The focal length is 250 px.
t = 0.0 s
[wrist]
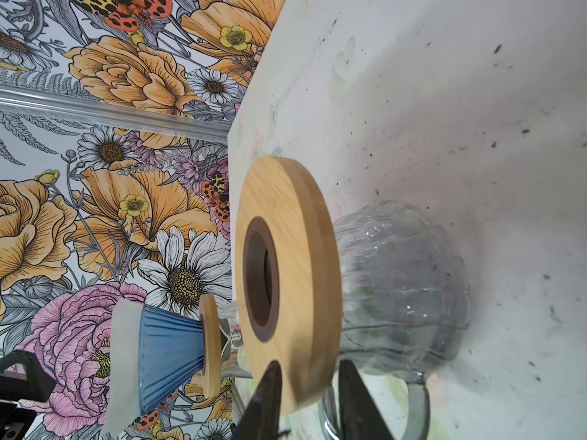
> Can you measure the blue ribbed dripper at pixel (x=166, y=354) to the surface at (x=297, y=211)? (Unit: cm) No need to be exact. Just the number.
21
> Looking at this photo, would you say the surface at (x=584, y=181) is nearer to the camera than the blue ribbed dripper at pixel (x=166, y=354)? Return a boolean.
true
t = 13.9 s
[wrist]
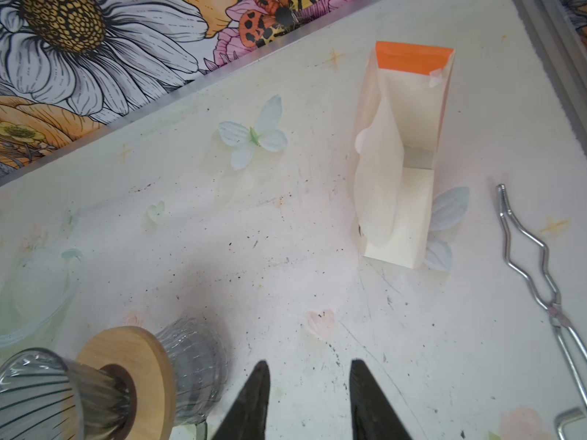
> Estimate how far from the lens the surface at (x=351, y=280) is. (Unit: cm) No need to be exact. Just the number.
27
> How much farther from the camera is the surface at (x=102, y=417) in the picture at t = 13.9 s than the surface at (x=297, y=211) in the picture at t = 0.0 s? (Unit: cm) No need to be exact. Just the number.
10
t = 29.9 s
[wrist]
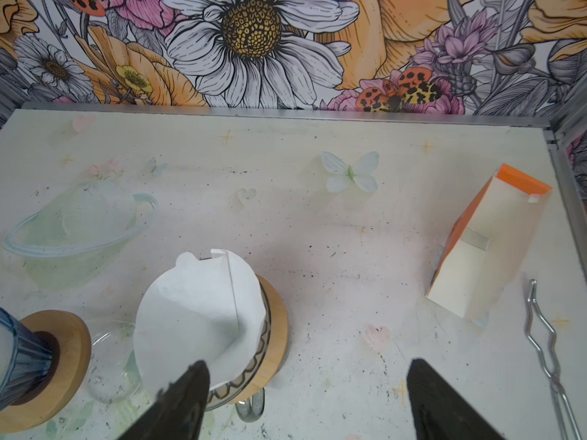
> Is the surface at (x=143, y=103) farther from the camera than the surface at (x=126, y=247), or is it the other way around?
surface at (x=143, y=103)
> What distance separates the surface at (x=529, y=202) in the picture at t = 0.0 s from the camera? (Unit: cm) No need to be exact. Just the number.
11
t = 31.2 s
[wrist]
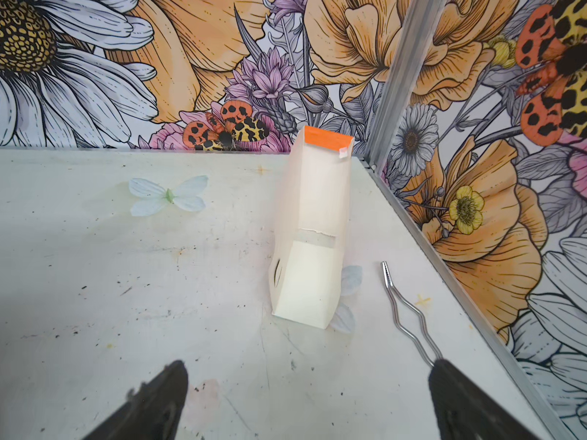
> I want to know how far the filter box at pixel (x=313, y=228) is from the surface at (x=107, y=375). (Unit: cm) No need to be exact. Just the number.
19
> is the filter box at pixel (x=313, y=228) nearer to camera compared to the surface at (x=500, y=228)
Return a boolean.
true
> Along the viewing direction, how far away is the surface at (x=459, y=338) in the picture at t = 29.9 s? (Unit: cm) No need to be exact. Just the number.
31
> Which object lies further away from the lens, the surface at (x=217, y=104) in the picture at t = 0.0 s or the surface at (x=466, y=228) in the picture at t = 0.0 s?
surface at (x=217, y=104) in the picture at t = 0.0 s
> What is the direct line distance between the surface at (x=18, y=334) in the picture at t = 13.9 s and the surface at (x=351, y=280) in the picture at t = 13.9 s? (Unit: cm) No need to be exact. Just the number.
59
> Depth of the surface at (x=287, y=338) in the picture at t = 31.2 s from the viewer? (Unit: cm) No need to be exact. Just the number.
23
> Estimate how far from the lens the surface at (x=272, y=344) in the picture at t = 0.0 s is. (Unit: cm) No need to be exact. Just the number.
11
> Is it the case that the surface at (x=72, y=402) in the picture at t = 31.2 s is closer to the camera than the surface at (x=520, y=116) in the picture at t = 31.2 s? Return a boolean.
true
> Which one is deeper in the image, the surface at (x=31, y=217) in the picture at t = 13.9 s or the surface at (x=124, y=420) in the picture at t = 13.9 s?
surface at (x=31, y=217) in the picture at t = 13.9 s
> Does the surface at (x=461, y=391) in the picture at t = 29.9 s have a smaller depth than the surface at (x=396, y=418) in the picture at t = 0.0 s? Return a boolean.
false
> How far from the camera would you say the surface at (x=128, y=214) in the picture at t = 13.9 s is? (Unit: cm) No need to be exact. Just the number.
42
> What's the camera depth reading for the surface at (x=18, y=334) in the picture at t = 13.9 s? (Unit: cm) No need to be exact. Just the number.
45
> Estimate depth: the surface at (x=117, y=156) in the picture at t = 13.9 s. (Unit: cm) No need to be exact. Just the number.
46
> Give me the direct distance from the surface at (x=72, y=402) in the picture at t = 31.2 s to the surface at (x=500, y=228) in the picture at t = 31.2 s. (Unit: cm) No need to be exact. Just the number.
45
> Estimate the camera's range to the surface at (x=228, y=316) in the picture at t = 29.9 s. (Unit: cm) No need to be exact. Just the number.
25
